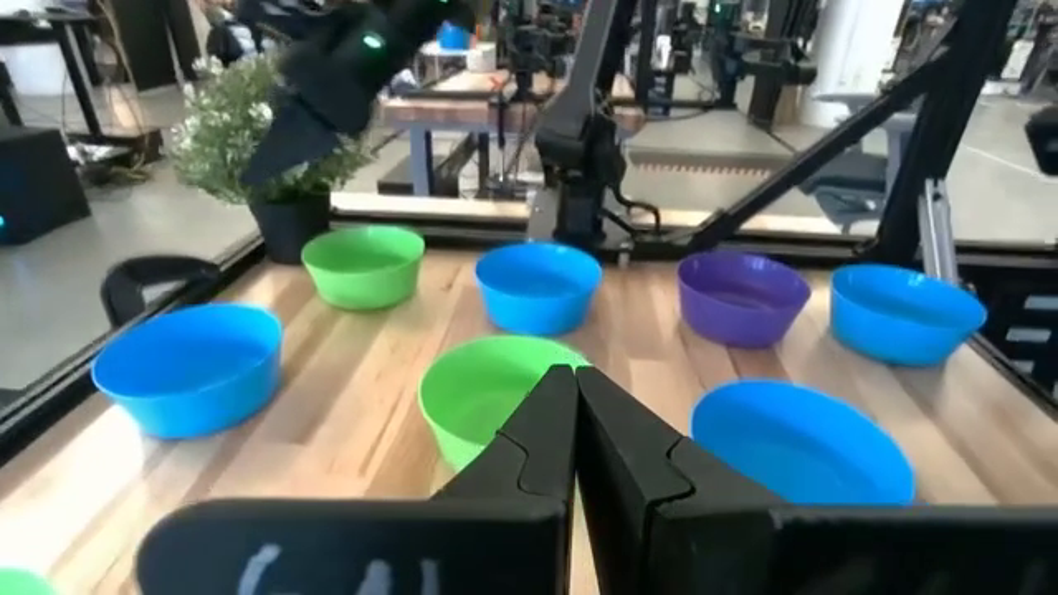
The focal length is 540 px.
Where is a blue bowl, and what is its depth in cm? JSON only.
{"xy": [185, 369], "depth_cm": 41.7}
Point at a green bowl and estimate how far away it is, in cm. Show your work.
Position in the image: (480, 380)
Endpoints: (432, 428), (540, 339)
Size in the image = sqrt((540 - 432)^2 + (428 - 339)^2) = 140 px
Real size: about 10.3 cm
Depth = focal length * real size / size in the image = 540 * 10.3 / 140 = 39.7 cm
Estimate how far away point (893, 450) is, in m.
0.306
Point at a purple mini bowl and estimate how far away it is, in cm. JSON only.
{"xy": [744, 291], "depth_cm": 54.7}
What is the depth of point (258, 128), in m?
0.502
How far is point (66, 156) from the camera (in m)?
3.035
